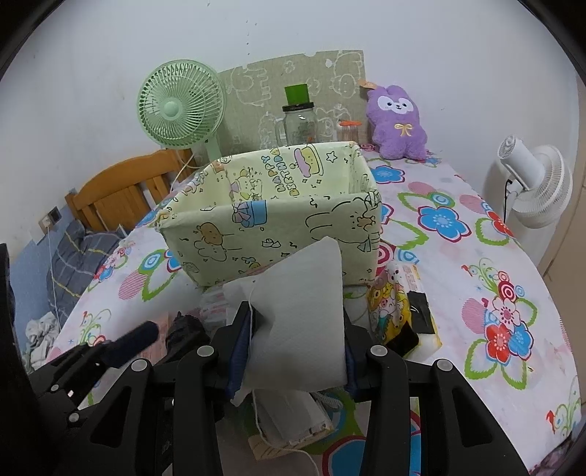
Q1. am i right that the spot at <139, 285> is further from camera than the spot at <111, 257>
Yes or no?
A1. no

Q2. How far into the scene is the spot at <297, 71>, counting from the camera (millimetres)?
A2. 460mm

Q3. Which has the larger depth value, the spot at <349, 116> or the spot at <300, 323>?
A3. the spot at <349, 116>

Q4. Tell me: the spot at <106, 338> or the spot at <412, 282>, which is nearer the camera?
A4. the spot at <412, 282>

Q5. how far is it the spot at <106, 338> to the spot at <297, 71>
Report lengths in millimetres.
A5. 693mm

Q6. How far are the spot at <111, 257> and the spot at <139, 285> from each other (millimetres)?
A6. 159mm

